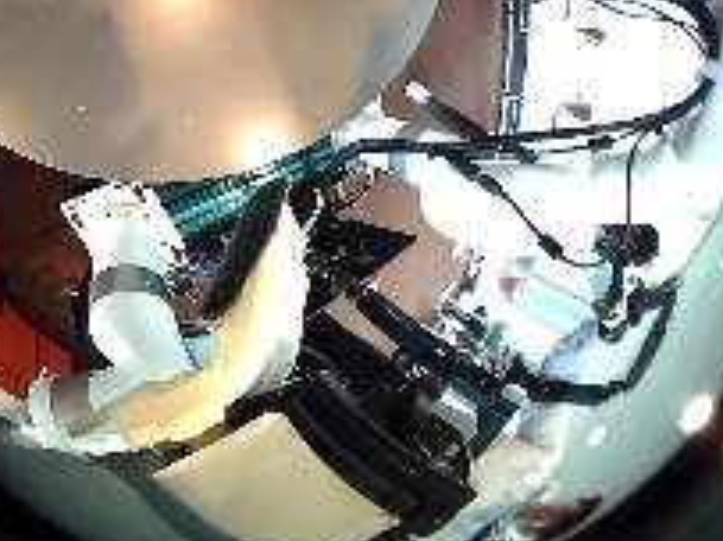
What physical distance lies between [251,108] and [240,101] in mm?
17

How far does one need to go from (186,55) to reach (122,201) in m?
0.224

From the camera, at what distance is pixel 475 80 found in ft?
6.561

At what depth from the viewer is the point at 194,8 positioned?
0.456 feet

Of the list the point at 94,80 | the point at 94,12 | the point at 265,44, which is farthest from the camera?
the point at 265,44

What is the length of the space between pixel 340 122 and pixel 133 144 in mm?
287

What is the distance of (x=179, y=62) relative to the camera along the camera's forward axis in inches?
6.77

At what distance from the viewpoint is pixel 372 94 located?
368 millimetres

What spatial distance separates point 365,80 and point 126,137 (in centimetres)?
34.4

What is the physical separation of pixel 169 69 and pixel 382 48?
12.89 inches

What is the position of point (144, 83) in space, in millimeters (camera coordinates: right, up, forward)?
(-216, 152, 166)

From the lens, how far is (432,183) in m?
0.336

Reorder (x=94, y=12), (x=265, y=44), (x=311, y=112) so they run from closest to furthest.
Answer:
(x=94, y=12)
(x=265, y=44)
(x=311, y=112)

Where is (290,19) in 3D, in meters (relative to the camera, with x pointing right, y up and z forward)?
(-0.080, 0.277, 0.207)

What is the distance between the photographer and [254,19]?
18.4 centimetres

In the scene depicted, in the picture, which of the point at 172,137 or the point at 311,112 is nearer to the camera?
the point at 172,137

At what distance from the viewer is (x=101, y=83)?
0.457ft

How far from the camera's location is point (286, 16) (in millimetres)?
201

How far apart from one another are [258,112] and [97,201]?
255mm

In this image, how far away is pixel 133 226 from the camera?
0.948 feet

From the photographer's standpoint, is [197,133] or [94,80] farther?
[197,133]

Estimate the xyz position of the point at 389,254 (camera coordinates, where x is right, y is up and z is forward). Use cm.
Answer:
(4.8, 2.6, 49.2)

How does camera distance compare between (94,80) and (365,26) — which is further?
(365,26)
